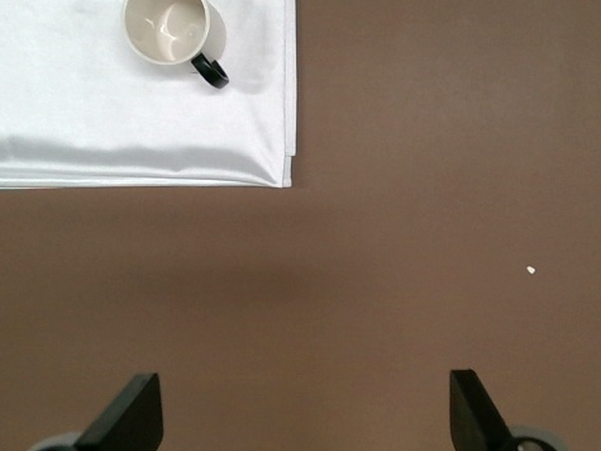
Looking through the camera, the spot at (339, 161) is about 596 mm away.
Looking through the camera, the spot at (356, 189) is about 599 mm away.
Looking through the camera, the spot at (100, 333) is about 668 mm away.
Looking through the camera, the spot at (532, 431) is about 619 mm away.
